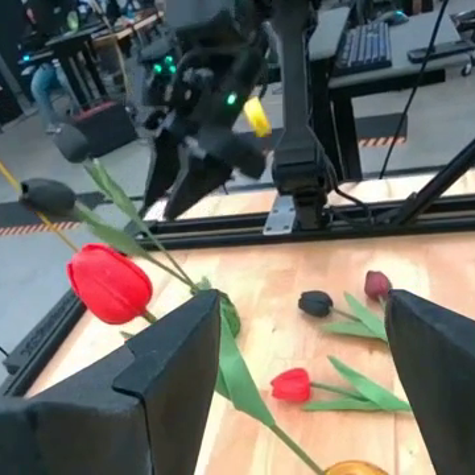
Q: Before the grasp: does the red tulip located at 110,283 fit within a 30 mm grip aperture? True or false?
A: false
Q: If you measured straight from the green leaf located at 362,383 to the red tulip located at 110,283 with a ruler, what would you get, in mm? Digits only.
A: 324
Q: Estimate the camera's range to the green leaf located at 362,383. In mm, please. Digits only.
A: 454
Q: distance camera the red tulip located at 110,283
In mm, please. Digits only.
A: 220
